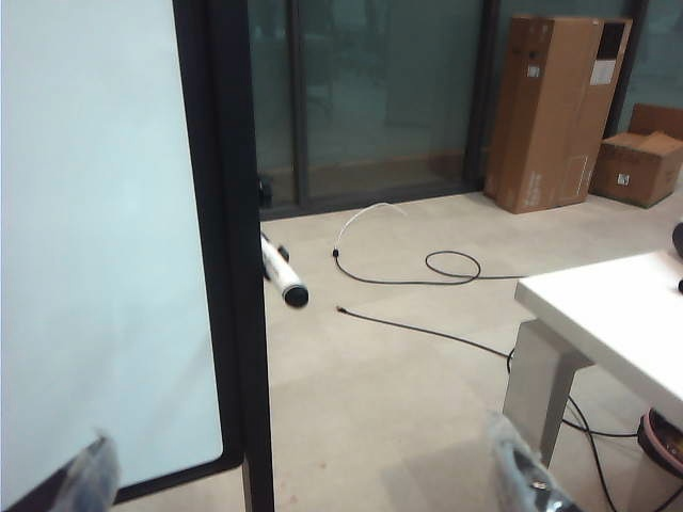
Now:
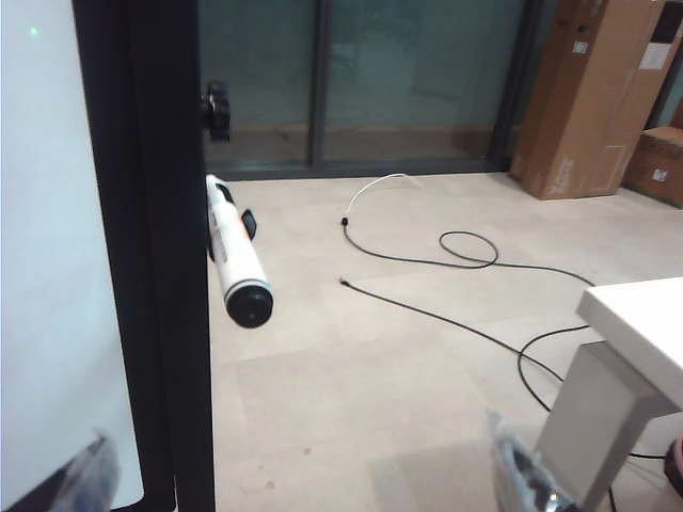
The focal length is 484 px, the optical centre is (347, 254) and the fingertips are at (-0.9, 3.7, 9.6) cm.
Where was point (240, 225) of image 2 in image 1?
[279, 255]
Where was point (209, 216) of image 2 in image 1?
[261, 251]
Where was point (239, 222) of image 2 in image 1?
[278, 253]
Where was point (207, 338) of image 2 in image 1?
[265, 333]
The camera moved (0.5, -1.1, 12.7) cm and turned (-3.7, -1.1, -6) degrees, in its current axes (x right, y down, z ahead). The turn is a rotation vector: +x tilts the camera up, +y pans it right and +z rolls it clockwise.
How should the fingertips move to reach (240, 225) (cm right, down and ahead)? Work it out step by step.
Same point in image 1: (279, 255)
Lens distortion: small
With the camera's turn undone = (279, 255) rotated by (3.7, 1.1, 6) degrees = (290, 217)
Parallax in x = 290 - 240 = 50 px
Pixels from centre = 290 - 347 = -57 px
Depth = (focal length × move right - pixels from centre × move ahead) / parallax = (484 × 0.5 - (-57) × 12.7) / 50 = (242 - (-723.9)) / 50 = 965.9 / 50 = 19.3 cm
Right of the camera = (x - centre x) × depth / focal length = (240 - 347) × 19.3 / 484 = -4.3 cm
Down from the camera = (y - centre y) × depth / focal length = (225 - 254) × 19.3 / 484 = -1.2 cm
From the fingertips = (right, down, depth) - fingertips = (-4.3, -1.2, 19.3) - (-0.9, 3.7, 9.6) = (-3.4, -4.9, 9.7) cm
Would closing now pinch that exact spot? no
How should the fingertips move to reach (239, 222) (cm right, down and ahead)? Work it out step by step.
Same point in image 1: (278, 253)
Lens distortion: small
With the camera's turn undone = (278, 253) rotated by (3.7, 1.1, 6) degrees = (289, 215)
Parallax in x = 289 - 239 = 50 px
Pixels from centre = 289 - 347 = -58 px
Depth = (focal length × move right - pixels from centre × move ahead) / parallax = (484 × 0.5 - (-58) × 12.7) / 50 = (242 - (-736.6)) / 50 = 978.6 / 50 = 19.6 cm
Right of the camera = (x - centre x) × depth / focal length = (239 - 347) × 19.6 / 484 = -4.4 cm
Down from the camera = (y - centre y) × depth / focal length = (222 - 254) × 19.6 / 484 = -1.3 cm
From the fingertips = (right, down, depth) - fingertips = (-4.4, -1.3, 19.6) - (-0.9, 3.7, 9.6) = (-3.5, -5.0, 10.0) cm
Would closing now pinch that exact spot? no
